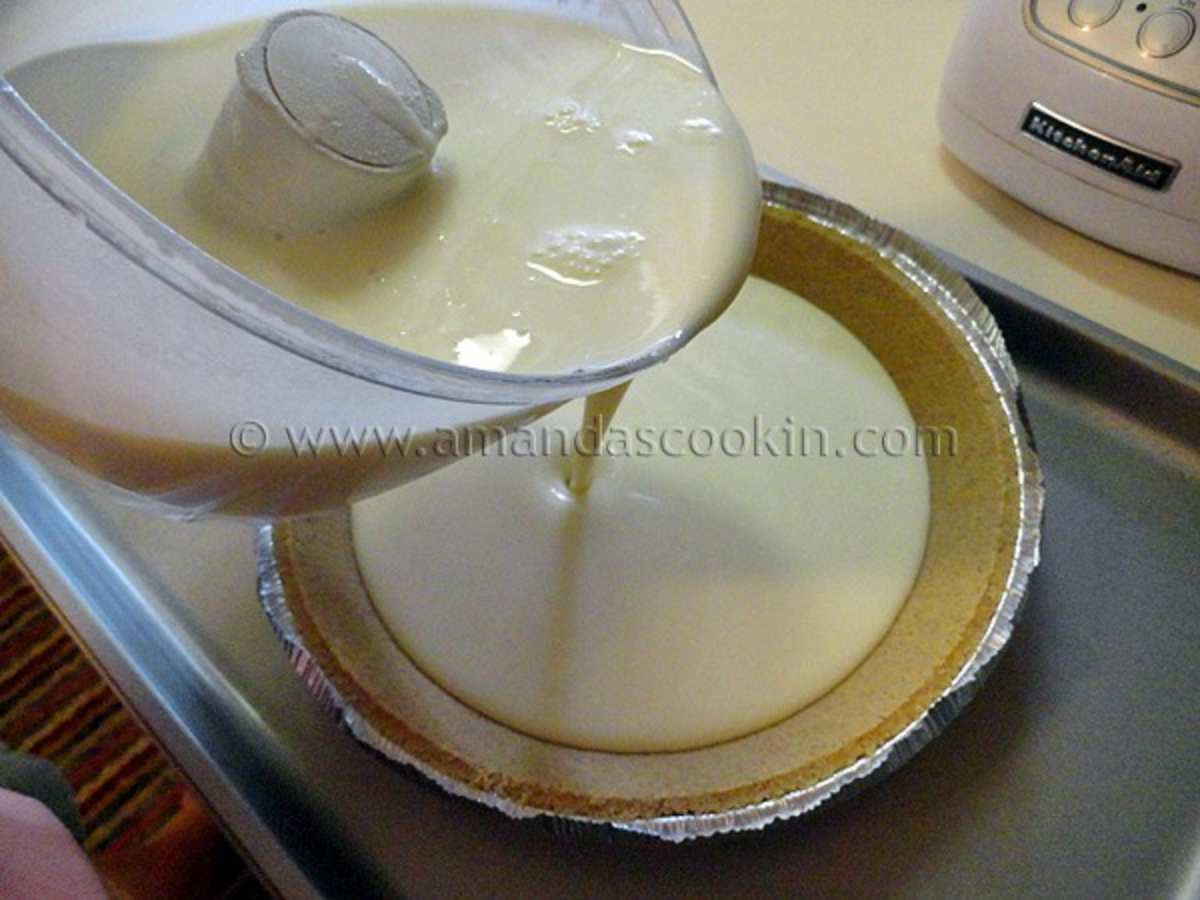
**Question:** What's the as-the-crow-flies distance from point [465, 145] to the aluminum pie pan near [835, 723], in m? Round it. Reply in plain English.
**Answer:** The Euclidean distance from point [465, 145] to the aluminum pie pan near [835, 723] measures 0.20 meters.

**Question:** Less than 1 meter between the lens and the kitchenaid logo text near [1099, 151]?
**Answer:** yes

**Question:** Is point [1053, 705] or is point [465, 145] the farther one from the camera? Reply in plain English.
**Answer:** Of point [1053, 705] and point [465, 145], the more remote from the camera is point [1053, 705].

**Question:** Does the aluminum pie pan near [835, 723] appear deeper in the image than point [1005, 85]?
**Answer:** no

